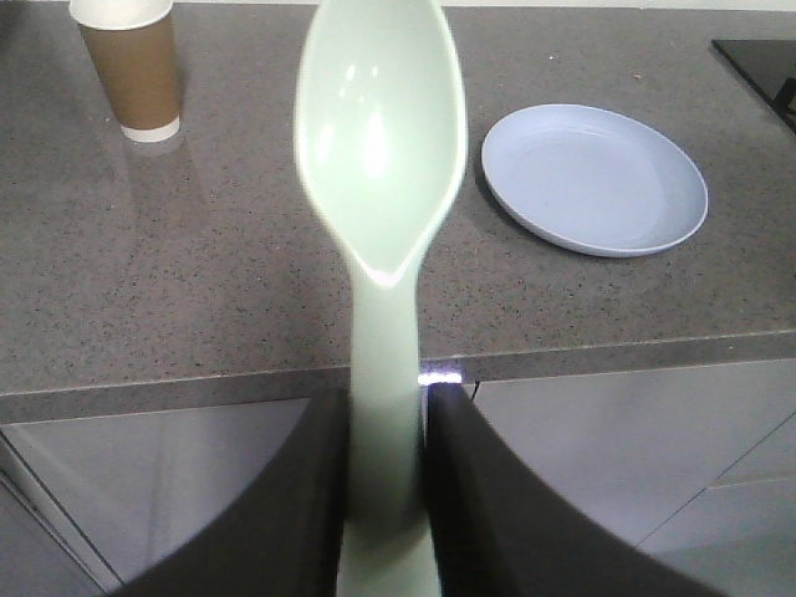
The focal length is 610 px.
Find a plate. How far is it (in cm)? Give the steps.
Position in the image: (587, 177)
Edge pixels: (483, 149), (705, 213)
Size in pixels = √((705 - 483)² + (213 - 149)²) = 231 px
True size ≈ 22.4 cm
Depth = focal length · true size / size in pixels = 610 · 22.4 / 231 = 59.2 cm
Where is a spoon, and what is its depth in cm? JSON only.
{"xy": [379, 93], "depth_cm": 12.8}
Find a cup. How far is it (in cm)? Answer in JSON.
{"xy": [128, 34], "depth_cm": 54.2}
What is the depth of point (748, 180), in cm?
68.3
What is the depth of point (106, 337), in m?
0.484
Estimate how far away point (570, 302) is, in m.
0.547
